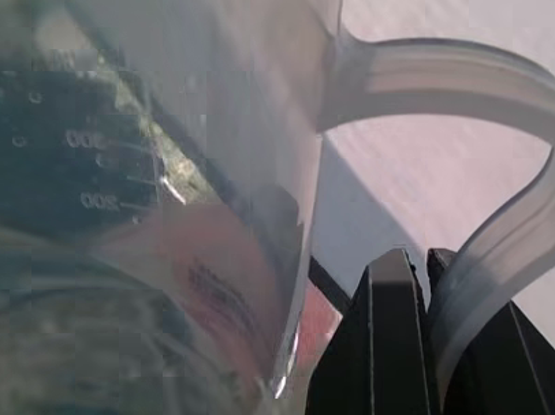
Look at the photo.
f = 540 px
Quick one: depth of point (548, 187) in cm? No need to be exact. 7 centimetres.
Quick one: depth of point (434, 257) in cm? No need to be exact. 8 centimetres.
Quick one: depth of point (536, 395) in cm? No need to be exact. 6 centimetres.
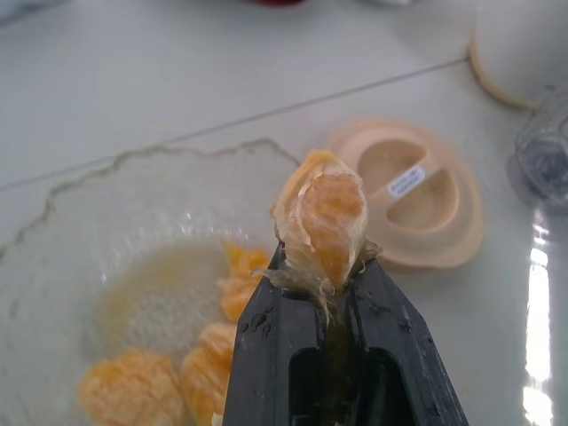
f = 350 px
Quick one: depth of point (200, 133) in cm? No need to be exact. 29 centimetres.
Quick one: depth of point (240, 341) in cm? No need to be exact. 6 centimetres.
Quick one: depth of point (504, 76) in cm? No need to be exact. 35 centimetres.
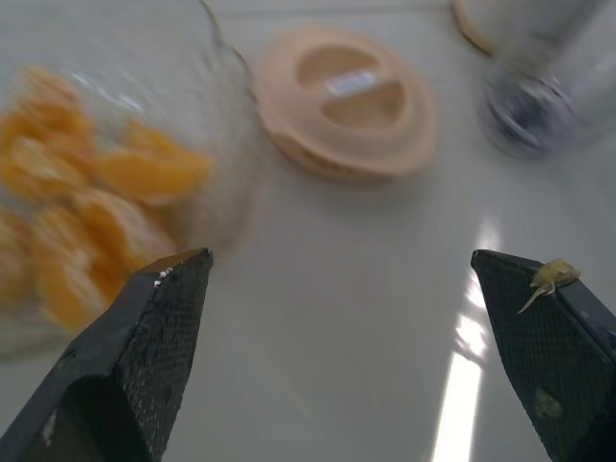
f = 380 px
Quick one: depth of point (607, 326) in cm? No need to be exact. 6 centimetres.
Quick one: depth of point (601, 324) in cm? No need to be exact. 6 centimetres.
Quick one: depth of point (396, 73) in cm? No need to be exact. 28 centimetres.
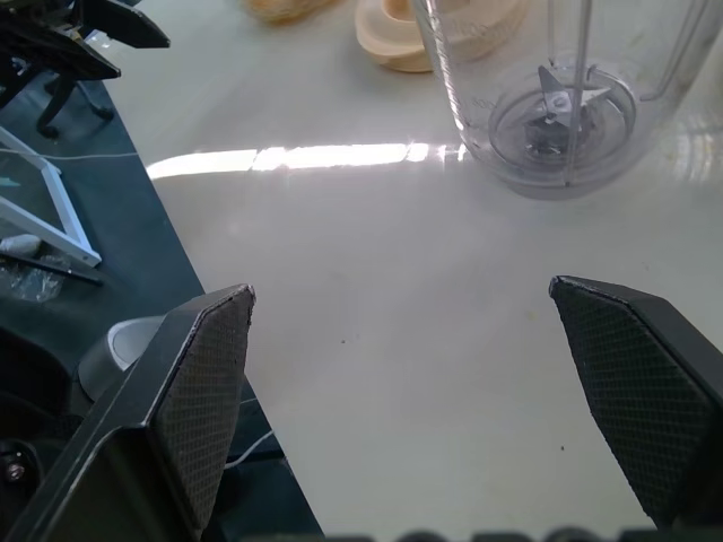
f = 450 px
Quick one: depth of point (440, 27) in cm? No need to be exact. 17 centimetres.
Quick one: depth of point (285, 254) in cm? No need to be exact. 29 centimetres.
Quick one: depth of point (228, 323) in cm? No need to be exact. 9 centimetres.
